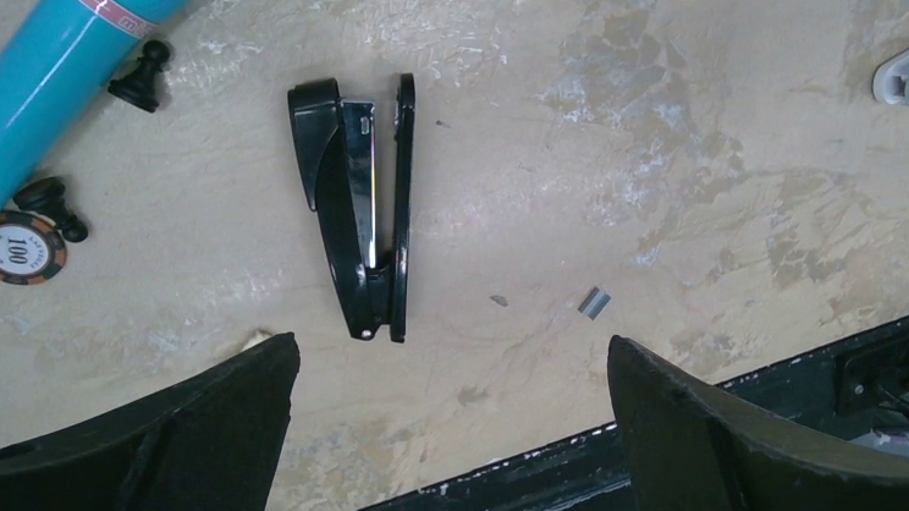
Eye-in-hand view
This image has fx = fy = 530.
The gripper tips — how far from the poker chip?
25.9 centimetres
